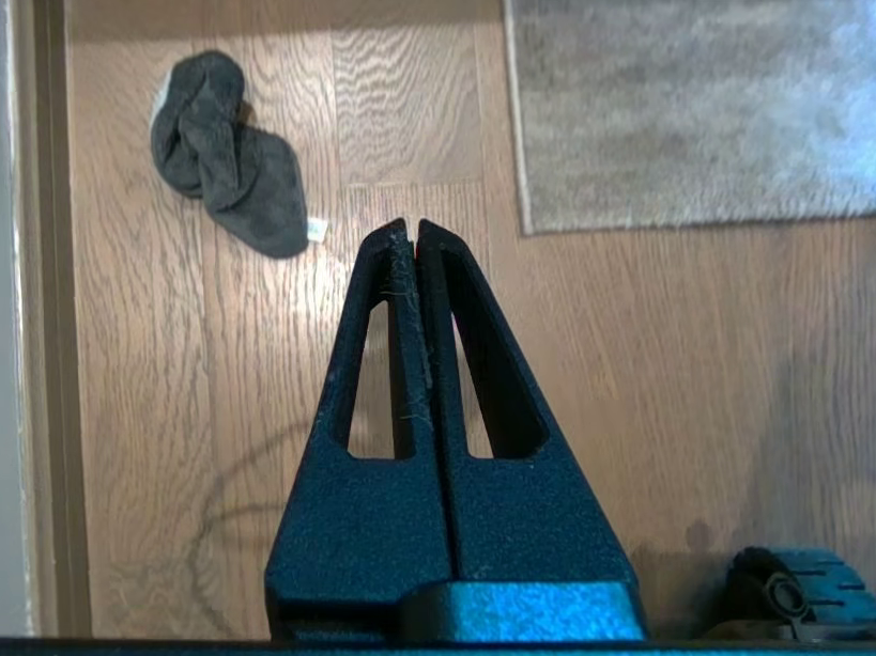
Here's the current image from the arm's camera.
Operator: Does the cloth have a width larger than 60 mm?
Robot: Yes.
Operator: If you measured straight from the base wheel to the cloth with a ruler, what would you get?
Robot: 494 mm or so.
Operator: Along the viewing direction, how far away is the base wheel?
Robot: Approximately 451 mm.
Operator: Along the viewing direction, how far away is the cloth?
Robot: About 555 mm.
